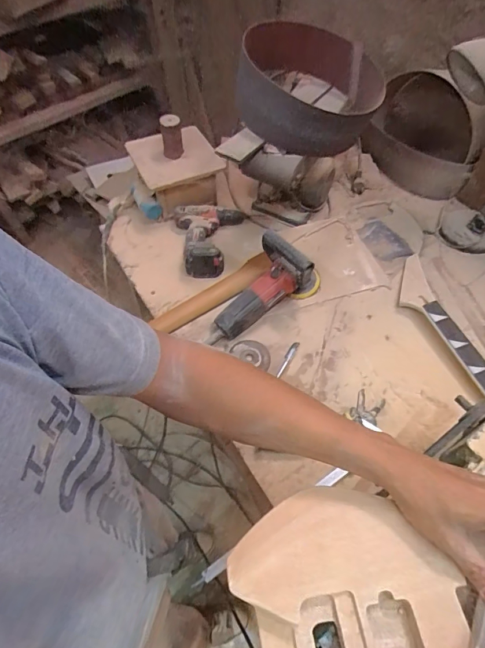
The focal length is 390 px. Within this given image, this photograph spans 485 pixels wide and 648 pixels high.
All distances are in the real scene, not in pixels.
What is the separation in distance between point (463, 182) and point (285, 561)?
1038 mm

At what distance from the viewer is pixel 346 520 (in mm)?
374

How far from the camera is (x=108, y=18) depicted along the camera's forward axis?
151.4 centimetres

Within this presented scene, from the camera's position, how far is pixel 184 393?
37.0cm

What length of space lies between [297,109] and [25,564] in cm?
72.6

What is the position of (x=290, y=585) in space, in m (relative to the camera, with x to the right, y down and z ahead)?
(0.043, 0.230, 0.344)

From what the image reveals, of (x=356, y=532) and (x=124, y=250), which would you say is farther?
(x=124, y=250)

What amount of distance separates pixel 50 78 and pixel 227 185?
103.1 cm

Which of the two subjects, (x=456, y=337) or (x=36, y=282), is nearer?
(x=36, y=282)

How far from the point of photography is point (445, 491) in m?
0.347

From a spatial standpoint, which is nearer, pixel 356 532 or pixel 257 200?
pixel 356 532

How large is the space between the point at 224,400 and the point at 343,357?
19.61 inches

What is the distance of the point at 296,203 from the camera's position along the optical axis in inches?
39.66

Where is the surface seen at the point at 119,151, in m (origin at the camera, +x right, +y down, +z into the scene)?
(-0.561, -0.785, 1.776)

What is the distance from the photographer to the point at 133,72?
1.696m

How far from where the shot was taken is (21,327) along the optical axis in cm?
26.5

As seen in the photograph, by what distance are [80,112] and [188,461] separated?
157.5 centimetres

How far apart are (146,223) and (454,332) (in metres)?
0.775

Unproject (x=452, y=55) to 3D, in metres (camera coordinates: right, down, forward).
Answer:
(0.415, -0.527, 0.768)

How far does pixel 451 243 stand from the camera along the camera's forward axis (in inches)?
38.58

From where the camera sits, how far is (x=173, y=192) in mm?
950

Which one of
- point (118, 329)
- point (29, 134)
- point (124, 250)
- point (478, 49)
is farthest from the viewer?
point (29, 134)

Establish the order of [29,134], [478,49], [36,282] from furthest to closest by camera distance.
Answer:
1. [29,134]
2. [478,49]
3. [36,282]
